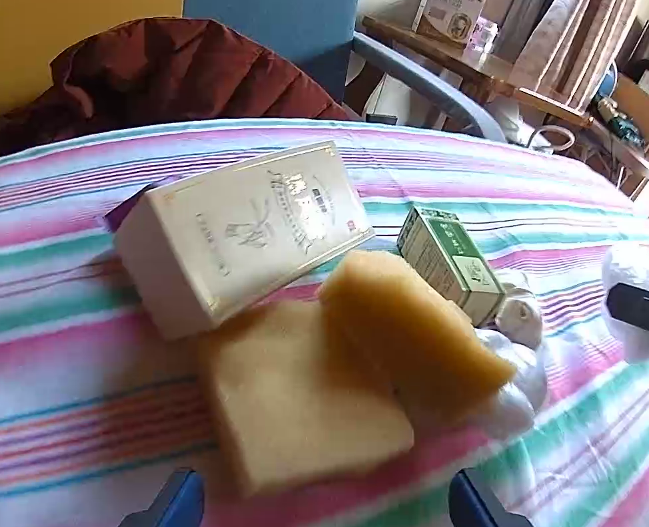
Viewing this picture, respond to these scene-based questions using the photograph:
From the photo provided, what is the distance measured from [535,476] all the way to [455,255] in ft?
0.396

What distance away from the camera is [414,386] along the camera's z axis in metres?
0.130

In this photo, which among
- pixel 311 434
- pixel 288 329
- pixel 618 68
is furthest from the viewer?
pixel 618 68

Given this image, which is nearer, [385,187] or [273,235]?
[273,235]

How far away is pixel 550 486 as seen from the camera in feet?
0.494

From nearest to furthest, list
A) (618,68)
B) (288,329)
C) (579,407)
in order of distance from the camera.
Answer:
1. (288,329)
2. (579,407)
3. (618,68)

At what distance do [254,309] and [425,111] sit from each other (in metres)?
1.507

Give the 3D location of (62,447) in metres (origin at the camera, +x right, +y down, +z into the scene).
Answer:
(-0.098, 0.061, 0.117)

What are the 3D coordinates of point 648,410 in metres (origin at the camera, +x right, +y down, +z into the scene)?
(0.227, 0.086, 0.207)

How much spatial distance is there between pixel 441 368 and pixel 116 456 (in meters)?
0.119

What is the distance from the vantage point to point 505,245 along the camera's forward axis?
29.5 centimetres

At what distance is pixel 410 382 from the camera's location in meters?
0.130

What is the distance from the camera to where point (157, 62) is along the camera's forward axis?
0.409 metres

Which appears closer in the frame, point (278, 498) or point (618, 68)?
point (278, 498)

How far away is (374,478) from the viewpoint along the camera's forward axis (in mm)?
139

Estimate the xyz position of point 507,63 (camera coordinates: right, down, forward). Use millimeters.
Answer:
(611, -733, 1209)

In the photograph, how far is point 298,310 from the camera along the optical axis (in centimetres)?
14.7

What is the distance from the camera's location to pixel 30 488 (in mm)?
102

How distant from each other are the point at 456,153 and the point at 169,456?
0.383 metres

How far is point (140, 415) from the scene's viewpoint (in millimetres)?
136

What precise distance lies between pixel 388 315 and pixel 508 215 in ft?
0.858

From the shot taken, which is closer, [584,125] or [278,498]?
[278,498]

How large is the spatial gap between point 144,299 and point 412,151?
28.9 centimetres
